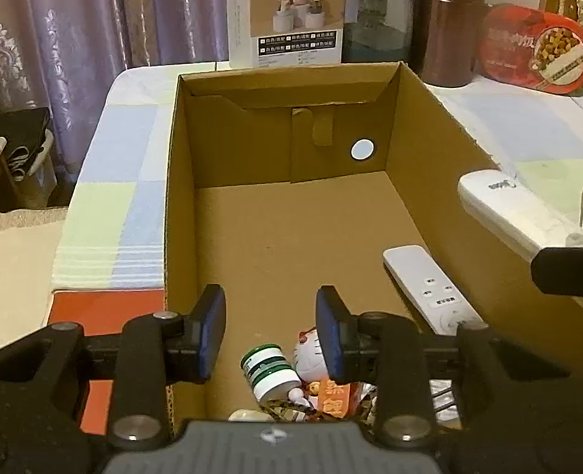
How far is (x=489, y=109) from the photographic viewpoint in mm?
602

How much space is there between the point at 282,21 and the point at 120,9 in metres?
1.041

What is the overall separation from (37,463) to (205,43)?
1543 millimetres

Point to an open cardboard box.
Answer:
[186, 184]

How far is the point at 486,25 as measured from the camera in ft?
2.074

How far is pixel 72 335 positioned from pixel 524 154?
1.856 feet

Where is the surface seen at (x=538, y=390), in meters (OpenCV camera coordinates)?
(0.042, 0.027, 0.068)

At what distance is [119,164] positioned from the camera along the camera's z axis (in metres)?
0.492

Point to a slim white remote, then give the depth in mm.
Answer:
(431, 291), 345 mm

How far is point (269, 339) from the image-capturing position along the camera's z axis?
0.342 metres

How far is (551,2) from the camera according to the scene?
2.226 ft

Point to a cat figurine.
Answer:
[310, 353]

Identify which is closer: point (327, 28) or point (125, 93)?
point (327, 28)

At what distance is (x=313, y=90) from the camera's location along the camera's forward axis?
0.405 metres

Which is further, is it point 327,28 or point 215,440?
point 327,28

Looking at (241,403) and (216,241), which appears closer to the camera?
(241,403)

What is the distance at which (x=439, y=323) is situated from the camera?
31.7 cm

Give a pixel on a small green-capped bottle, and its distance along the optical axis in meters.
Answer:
(267, 365), 0.293 meters

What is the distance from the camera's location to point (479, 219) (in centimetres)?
20.4

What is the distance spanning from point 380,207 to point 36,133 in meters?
1.328

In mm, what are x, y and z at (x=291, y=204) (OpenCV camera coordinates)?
(0, -31, 451)
